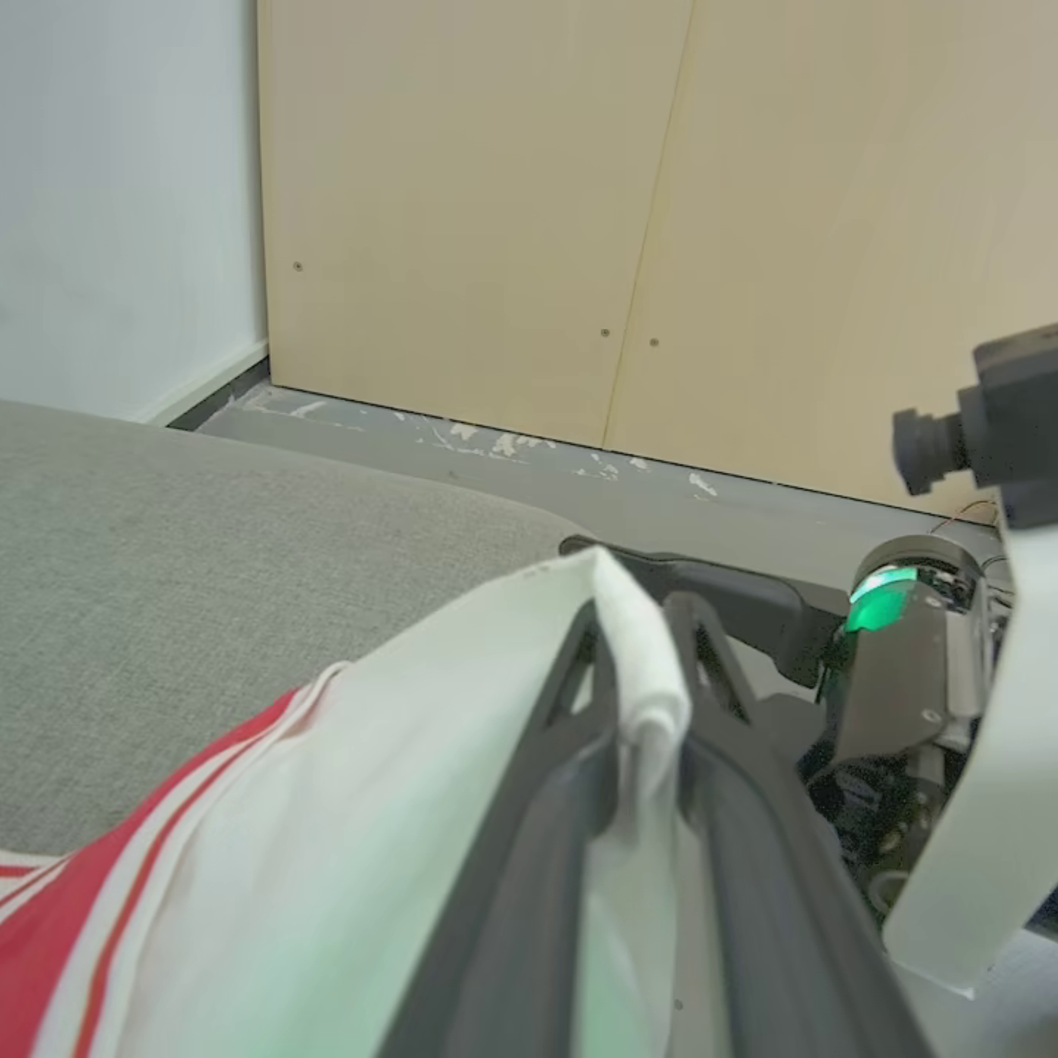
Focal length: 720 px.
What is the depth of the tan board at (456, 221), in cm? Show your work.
Real size ≈ 56.3 cm
Edge pixels: (265, 221), (645, 221)
Size in the image = 645 − 265 = 380 px
Distance = focal length × real size ÷ size in the image = 720 × 56.3 ÷ 380 = 106.7 cm
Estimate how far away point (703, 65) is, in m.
0.96
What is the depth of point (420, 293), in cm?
110.7
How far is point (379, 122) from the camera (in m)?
0.98
